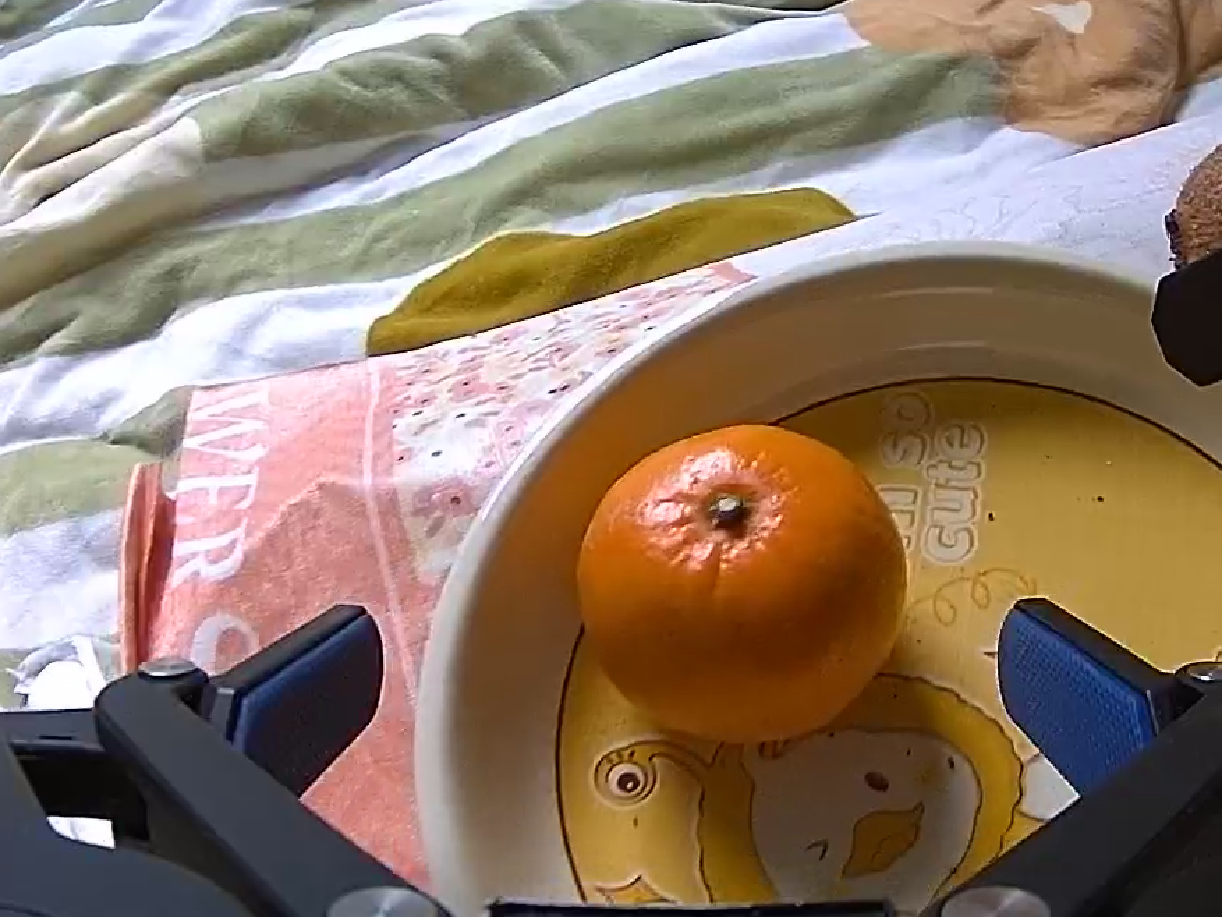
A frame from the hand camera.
Ignore everything else; how wide is the big round orange seen at (740, 580)? I need it in inches.

approximately 2.2 in

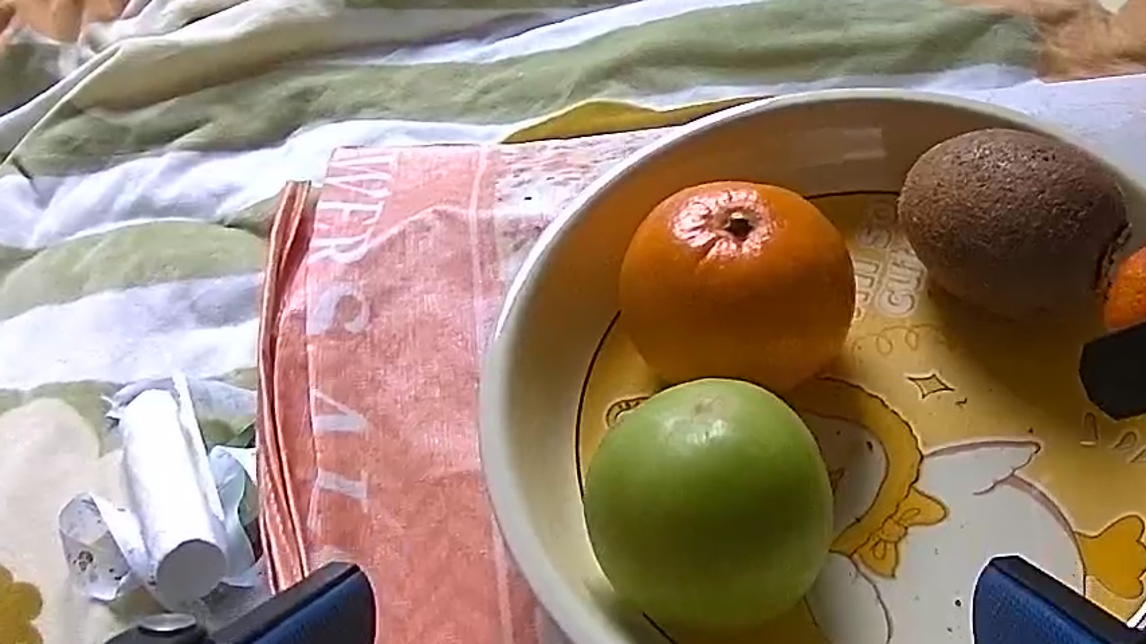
Ignore everything else; how wide is the green apple seen at (706, 490)? I need it in inches.

approximately 2.0 in

